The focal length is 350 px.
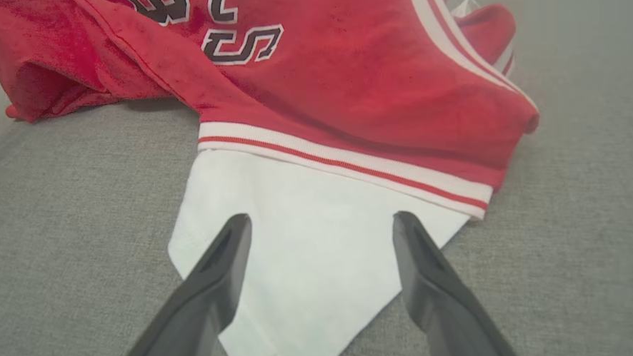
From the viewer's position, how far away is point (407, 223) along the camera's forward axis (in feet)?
0.32

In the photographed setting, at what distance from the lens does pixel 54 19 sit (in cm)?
23.2

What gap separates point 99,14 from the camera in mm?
226

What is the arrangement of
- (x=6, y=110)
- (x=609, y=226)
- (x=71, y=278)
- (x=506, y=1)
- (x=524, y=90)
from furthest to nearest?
1. (x=506, y=1)
2. (x=6, y=110)
3. (x=524, y=90)
4. (x=71, y=278)
5. (x=609, y=226)

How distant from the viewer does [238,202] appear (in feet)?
0.55

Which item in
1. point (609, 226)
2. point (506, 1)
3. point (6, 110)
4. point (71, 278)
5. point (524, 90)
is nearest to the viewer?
point (609, 226)

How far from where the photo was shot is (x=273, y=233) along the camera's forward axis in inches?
6.24

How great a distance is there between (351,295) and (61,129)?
242 mm

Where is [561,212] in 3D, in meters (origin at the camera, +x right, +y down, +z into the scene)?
(0.104, 0.015, 0.149)

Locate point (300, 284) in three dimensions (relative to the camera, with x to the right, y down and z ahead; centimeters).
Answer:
(-0.6, 4.2, 14.4)

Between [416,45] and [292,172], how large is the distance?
0.09 metres

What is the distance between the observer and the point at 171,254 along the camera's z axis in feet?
0.55

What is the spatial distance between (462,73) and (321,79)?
65 mm

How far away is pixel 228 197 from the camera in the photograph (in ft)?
0.56

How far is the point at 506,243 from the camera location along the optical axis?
0.476 feet

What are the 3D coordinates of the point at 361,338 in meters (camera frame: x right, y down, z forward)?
(0.017, 0.059, 0.133)

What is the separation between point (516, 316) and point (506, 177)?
2.50 inches

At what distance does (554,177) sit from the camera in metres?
0.16

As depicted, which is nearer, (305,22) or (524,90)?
(305,22)

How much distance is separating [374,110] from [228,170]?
0.255 feet

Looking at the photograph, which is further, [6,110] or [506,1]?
[506,1]

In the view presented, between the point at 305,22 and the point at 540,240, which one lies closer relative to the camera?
the point at 540,240
